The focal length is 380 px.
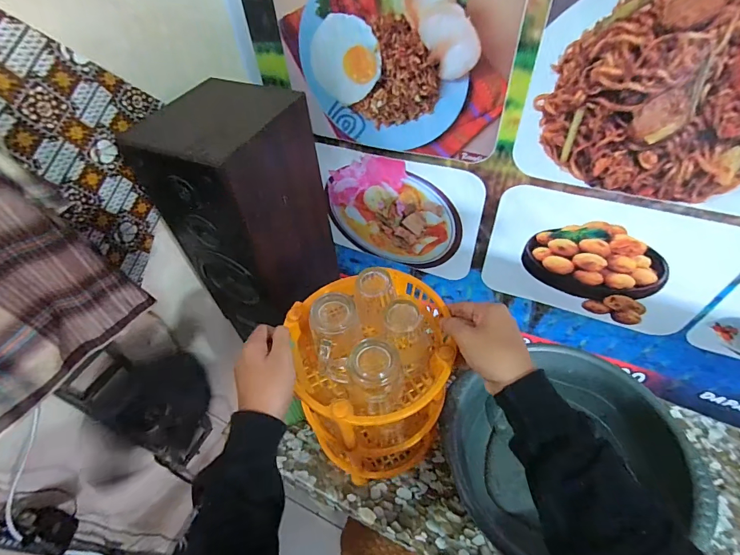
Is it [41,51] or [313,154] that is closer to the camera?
[41,51]

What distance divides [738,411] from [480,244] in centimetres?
96.0

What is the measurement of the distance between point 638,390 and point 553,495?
376 mm

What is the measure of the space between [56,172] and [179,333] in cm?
51.6

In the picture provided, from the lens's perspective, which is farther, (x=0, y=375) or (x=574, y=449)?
(x=0, y=375)

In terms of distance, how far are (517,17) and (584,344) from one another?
3.225 feet

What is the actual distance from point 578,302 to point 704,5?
767 millimetres

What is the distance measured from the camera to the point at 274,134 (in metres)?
0.735

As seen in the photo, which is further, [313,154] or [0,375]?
[313,154]

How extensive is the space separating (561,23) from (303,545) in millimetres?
1567

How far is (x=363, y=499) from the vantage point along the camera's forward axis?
2.266 ft

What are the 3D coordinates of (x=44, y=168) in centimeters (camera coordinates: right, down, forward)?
(-59.7, -19.9, 69.9)

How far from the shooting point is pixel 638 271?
38.66 inches

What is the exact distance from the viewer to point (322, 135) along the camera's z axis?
43.00 inches

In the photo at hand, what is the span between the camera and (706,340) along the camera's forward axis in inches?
42.15

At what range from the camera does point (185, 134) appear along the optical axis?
2.271 ft

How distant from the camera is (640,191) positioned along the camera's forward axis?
2.766 feet

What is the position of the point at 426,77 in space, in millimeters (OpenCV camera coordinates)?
(128, -453, 865)

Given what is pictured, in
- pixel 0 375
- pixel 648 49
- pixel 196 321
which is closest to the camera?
pixel 0 375

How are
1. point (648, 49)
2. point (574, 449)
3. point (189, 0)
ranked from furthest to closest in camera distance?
point (189, 0) > point (648, 49) > point (574, 449)

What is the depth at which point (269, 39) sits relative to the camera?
959 mm

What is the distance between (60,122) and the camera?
2.288ft

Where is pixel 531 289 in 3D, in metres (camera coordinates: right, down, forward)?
(0.512, 0.037, 1.205)
